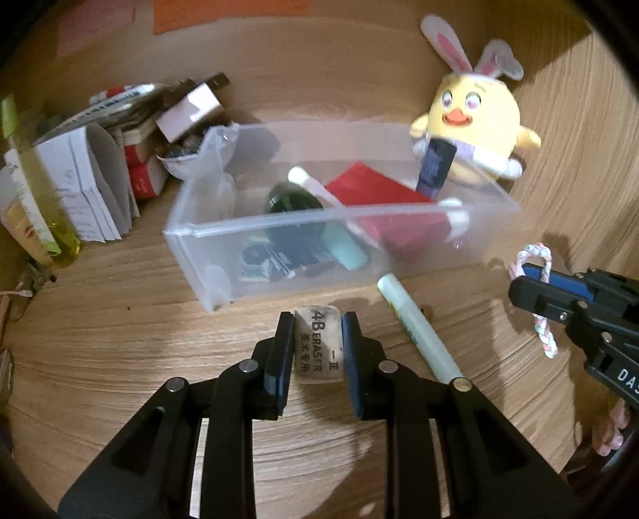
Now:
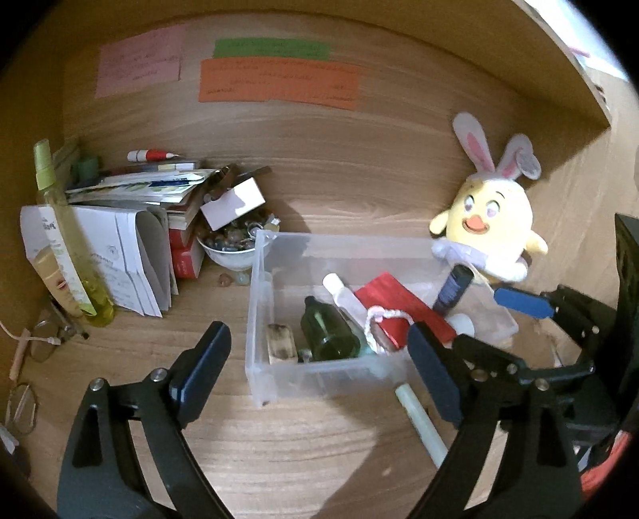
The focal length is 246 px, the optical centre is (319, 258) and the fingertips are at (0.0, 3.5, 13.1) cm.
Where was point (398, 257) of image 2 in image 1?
[373, 150]
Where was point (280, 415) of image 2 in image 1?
[234, 320]
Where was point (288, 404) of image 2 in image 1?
[244, 305]
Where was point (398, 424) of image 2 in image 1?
[386, 327]
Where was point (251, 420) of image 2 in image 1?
[200, 329]
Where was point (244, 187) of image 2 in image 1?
[197, 93]
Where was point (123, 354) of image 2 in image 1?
[84, 284]
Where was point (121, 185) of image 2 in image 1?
[78, 118]
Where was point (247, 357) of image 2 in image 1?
[170, 220]
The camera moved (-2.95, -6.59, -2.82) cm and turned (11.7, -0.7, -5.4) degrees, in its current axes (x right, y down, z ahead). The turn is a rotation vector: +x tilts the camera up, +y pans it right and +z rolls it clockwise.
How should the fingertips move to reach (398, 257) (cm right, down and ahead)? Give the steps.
Match in image 1: (373, 150)
Lens distortion: too large to triangulate
Depth by eye ≈ 30.7 cm
Right of the camera ≈ 10.3 cm
Down from the camera ≈ -0.1 cm
From the fingertips = (right, down, depth) − fingertips = (10.3, -0.1, 30.7) − (0.0, 3.5, 13.1) = (10.3, -3.6, 17.6) cm
If I closed now, would that point be between the fingertips? no
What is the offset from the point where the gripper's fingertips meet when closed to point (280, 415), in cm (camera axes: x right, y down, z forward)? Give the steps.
Match in image 1: (234, 320)
Lens distortion: significant, but it mostly cancels in the depth
Without the rotation = (234, 320) rotated by (-11.7, 0.7, 5.4) degrees = (223, 368)
Parallax in x = 223 − 280 = -57 px
Pixels from centre = 223 − 319 = -96 px
Depth = (focal length × move right − pixels from centre × move ahead) / parallax = (246 × (-2.95) − (-96) × (-2.82)) / (-57) = (-725.7 − 270.72) / (-57) = -996.42 / (-57) = 17.5 cm
Right of the camera ≈ -3.2 cm
Down from the camera ≈ 13.3 cm
From the fingertips = (right, down, depth) − fingertips = (-3.2, 13.3, 17.5) − (0.0, 3.5, 13.1) = (-3.2, 9.8, 4.4) cm
If I closed now, would that point be between the fingertips? no
